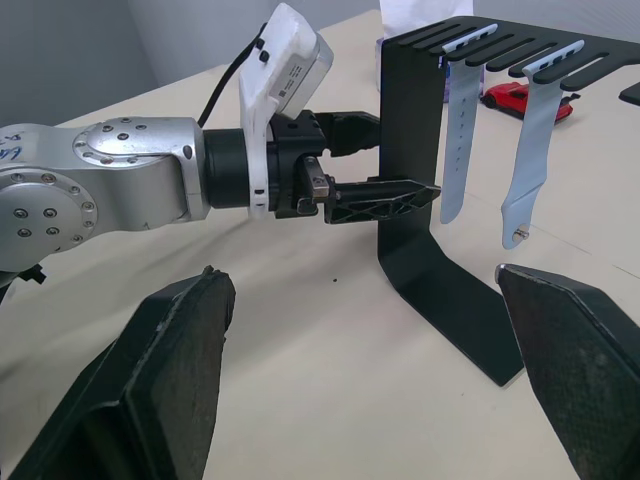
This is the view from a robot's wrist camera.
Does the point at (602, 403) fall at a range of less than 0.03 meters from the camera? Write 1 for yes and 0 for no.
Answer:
0
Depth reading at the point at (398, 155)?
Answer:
Roughly 0.238 meters
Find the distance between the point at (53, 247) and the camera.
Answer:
Roughly 0.206 meters
